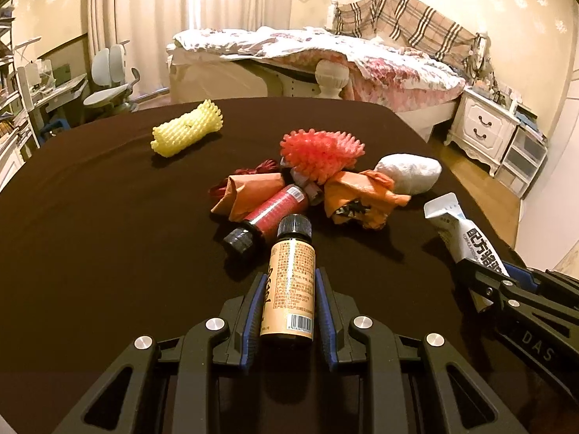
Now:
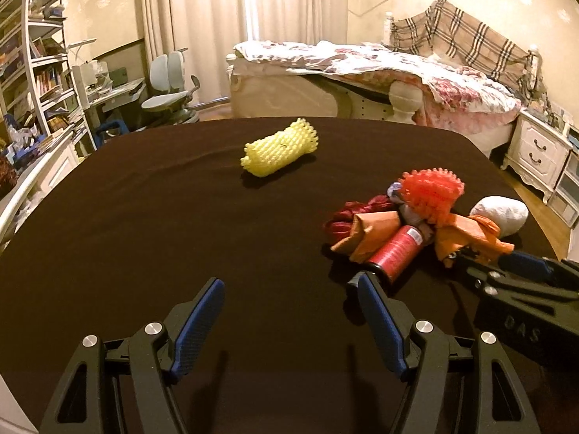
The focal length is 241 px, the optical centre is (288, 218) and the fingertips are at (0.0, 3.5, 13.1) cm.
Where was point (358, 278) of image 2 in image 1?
[231, 234]
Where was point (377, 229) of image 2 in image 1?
[251, 189]
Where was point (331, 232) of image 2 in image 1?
[214, 196]
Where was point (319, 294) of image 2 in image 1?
[202, 254]
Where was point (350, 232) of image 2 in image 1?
[225, 193]
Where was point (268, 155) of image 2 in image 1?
[173, 136]
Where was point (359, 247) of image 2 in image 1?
[234, 206]
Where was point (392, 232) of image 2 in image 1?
[273, 192]
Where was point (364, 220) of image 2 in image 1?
[237, 180]
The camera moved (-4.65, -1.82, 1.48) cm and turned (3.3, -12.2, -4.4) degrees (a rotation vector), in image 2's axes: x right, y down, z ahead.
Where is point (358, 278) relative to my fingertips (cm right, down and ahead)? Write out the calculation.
Match in image 1: (231, 234)
Lens distortion: small
Without the rotation = (231, 234) rotated by (-3.3, 12.2, 4.4) degrees = (282, 245)
Shift in x = 282 - 358 = -76 px
Pixels from centre = 282 - 288 = -6 px
Depth = (focal length * move right - pixels from centre * move ahead) / shift = (241 * (-4.65) - (-6) * 1.48) / (-76) = (-1120.65 - (-8.88)) / (-76) = -1111.77 / (-76) = 14.6 cm
Right of the camera: about 4.5 cm
Down from the camera: about 3.8 cm
Offset = (right, down, depth) - fingertips = (4.5, 3.8, 14.6) - (0.0, 3.5, 13.1) = (4.5, 0.3, 1.5) cm
Would closing now pinch that exact spot? maybe
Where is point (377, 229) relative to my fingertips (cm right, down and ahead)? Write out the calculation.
Match in image 1: (251, 189)
Lens distortion: small
Without the rotation = (251, 189) rotated by (-3.3, 12.2, 4.4) degrees = (304, 202)
Shift in x = 304 - 377 = -73 px
Pixels from centre = 304 - 288 = 16 px
Depth = (focal length * move right - pixels from centre * move ahead) / shift = (241 * (-4.65) - 16 * 1.48) / (-73) = (-1120.65 - 23.68) / (-73) = -1144.33 / (-73) = 15.7 cm
Right of the camera: about 6.0 cm
Down from the camera: about 0.7 cm
Offset = (right, down, depth) - fingertips = (6.0, 0.7, 15.7) - (0.0, 3.5, 13.1) = (6.0, -2.8, 2.6) cm
Would closing now pinch that exact spot? no
